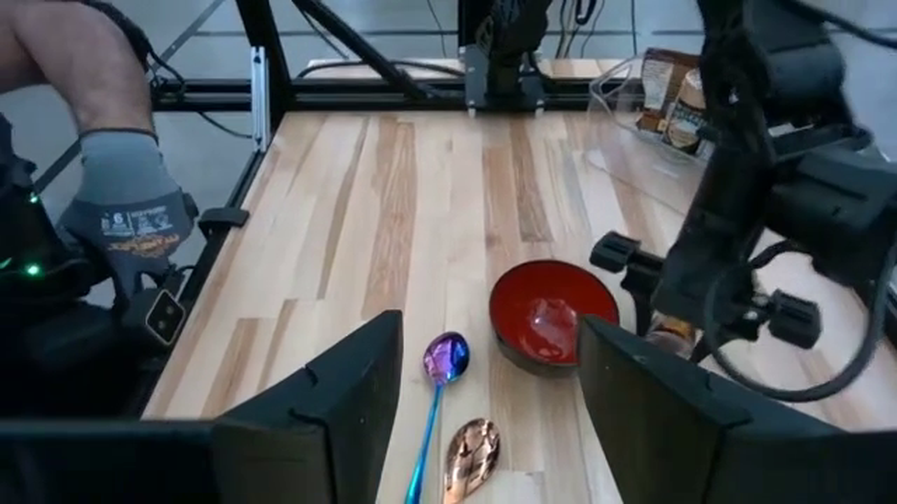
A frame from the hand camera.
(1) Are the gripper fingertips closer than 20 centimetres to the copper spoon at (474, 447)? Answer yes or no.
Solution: no
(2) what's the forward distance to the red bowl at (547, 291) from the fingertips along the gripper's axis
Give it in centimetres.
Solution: 30.9 centimetres ahead.
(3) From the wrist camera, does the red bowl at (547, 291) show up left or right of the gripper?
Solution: Right for the red bowl at (547, 291).
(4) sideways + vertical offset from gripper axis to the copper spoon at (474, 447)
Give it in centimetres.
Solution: Move the gripper 0.9 centimetres to the right and 22.0 centimetres down.
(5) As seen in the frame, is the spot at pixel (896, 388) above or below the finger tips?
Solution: In the frame, the spot at pixel (896, 388) is below the finger tips.
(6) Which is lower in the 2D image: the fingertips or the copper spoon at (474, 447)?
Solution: The copper spoon at (474, 447) is lower in the 2D image.
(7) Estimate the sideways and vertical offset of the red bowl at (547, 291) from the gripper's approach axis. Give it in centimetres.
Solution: The sideways and vertical offset from the gripper's axis to the red bowl at (547, 291) is 8.4 centimetres to the right and 13.5 centimetres down.
